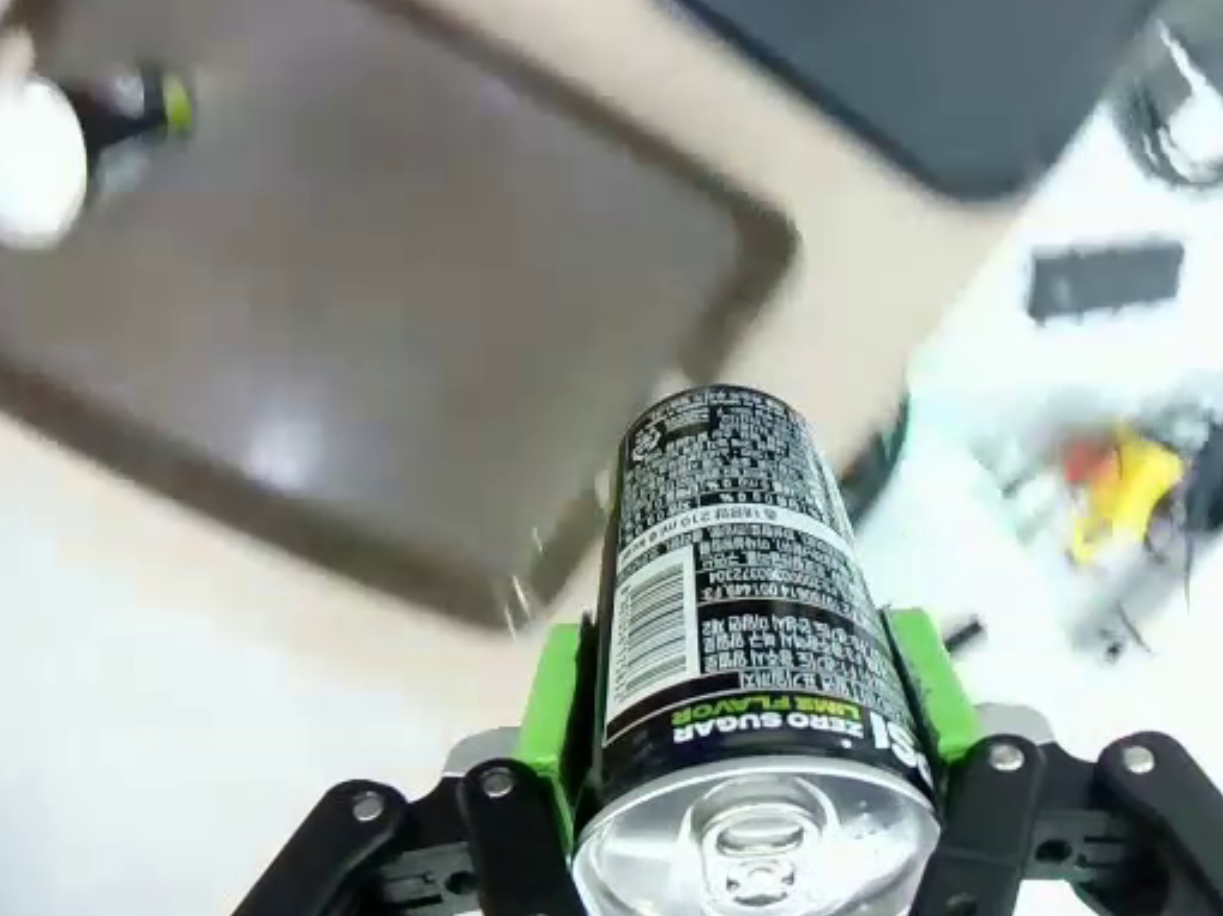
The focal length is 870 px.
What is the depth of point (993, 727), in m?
0.113
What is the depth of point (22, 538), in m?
0.397
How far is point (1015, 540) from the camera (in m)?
0.721
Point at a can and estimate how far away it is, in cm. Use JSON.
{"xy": [761, 768], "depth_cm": 10.0}
